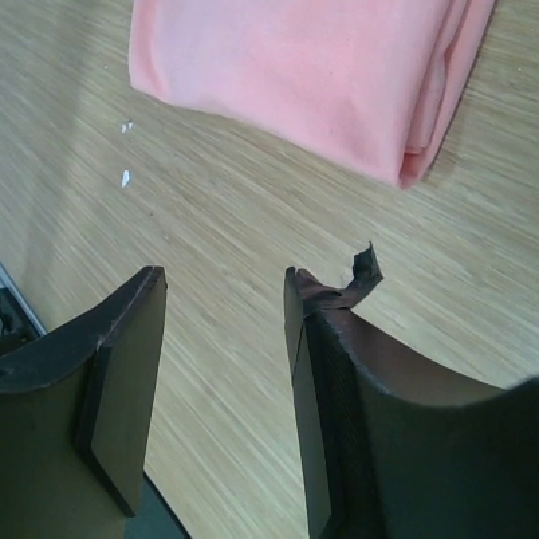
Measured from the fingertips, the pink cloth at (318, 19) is 16 cm away.
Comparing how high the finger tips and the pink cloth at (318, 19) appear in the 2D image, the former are lower.
